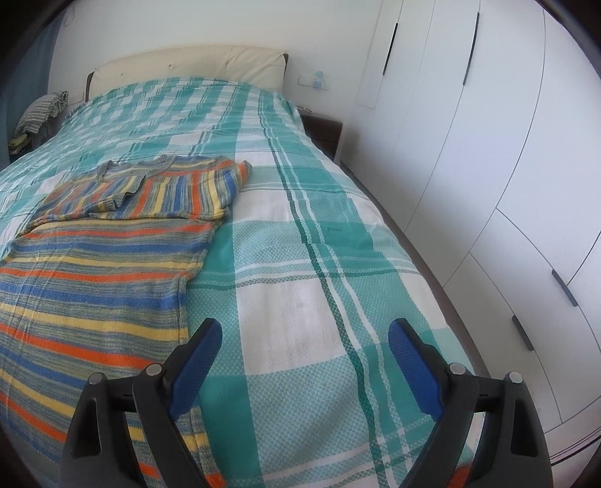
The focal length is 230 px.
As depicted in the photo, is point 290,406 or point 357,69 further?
point 357,69

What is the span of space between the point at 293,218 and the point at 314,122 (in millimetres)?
1372

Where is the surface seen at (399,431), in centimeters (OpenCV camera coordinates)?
(6.8, 12.2, 11.9)

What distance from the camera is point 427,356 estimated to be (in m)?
0.076

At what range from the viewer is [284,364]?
14.8 centimetres

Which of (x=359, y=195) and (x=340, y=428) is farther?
(x=359, y=195)

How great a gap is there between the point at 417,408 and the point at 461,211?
87.2 cm

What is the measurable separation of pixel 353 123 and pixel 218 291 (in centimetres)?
188.0

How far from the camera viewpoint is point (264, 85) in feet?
4.095

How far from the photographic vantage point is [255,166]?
373 millimetres

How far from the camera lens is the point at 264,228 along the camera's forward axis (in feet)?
0.831

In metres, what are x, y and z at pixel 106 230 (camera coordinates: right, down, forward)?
(-0.238, -0.034, 0.203)

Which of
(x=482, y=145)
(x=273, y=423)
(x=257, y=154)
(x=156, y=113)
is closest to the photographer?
(x=273, y=423)

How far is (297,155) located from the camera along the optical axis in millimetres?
437

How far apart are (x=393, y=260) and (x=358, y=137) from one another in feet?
5.313

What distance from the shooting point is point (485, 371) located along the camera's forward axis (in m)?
0.575

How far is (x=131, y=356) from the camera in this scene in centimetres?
11.8

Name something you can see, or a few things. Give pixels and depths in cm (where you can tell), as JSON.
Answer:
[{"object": "headboard", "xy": [187, 67]}, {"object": "nightstand", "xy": [323, 132], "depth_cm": 140.7}]
